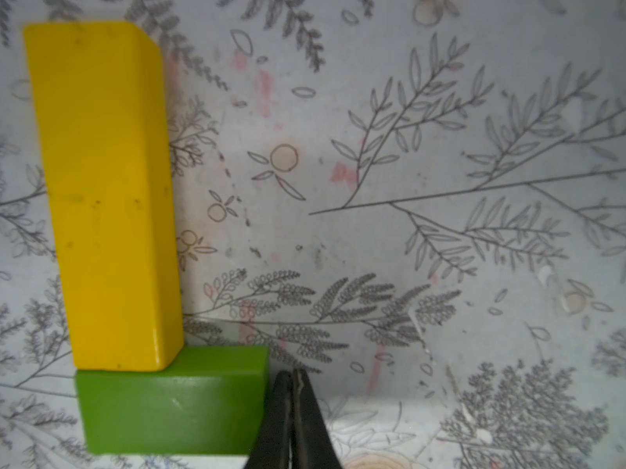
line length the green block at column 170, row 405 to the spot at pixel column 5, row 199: 8 centimetres
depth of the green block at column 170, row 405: 8 centimetres
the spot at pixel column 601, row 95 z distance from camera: 9 centimetres
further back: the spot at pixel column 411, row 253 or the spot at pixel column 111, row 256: the spot at pixel column 411, row 253
